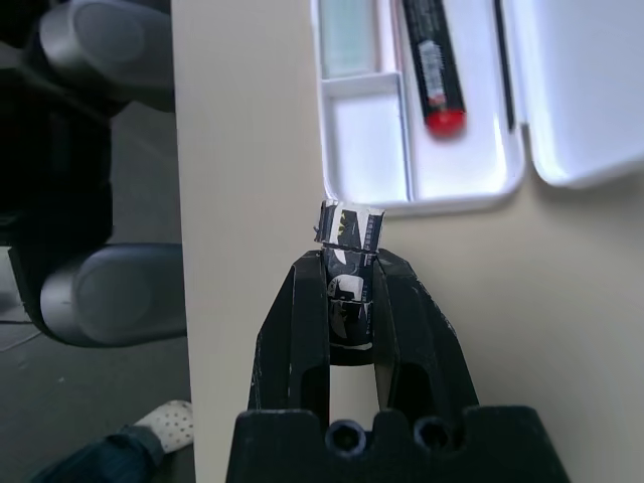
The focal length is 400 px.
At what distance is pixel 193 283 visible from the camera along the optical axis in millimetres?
196

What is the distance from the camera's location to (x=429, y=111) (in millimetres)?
178

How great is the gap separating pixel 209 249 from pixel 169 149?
885mm

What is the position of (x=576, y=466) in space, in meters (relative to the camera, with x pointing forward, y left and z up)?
(0.162, -0.107, -0.093)

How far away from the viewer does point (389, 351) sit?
0.290ft

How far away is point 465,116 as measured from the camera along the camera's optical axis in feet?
0.58

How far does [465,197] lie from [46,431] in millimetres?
1197

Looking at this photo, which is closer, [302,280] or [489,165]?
[302,280]

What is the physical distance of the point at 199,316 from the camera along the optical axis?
19.3cm

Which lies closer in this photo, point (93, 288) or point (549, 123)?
point (549, 123)

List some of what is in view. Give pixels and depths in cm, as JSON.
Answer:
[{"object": "black-and-silver clip", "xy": [348, 226], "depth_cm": 11.7}]

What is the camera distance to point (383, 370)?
0.09 m

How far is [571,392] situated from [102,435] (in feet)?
3.57

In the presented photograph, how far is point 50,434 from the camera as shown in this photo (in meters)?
0.97

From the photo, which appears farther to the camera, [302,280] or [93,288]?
[93,288]

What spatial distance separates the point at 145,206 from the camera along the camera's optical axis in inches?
38.42

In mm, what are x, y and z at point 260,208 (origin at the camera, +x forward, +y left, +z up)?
(195, 28, 16)

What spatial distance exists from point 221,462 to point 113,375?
0.94 meters
